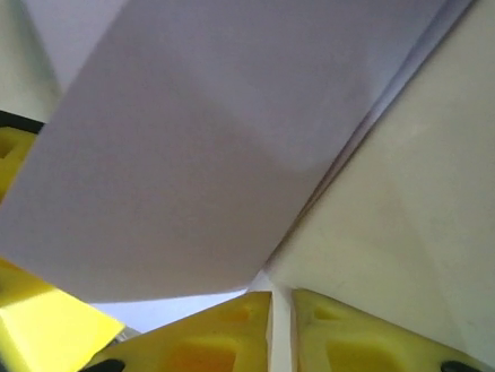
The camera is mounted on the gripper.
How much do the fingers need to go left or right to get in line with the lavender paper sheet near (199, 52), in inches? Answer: Left by 0.5 in
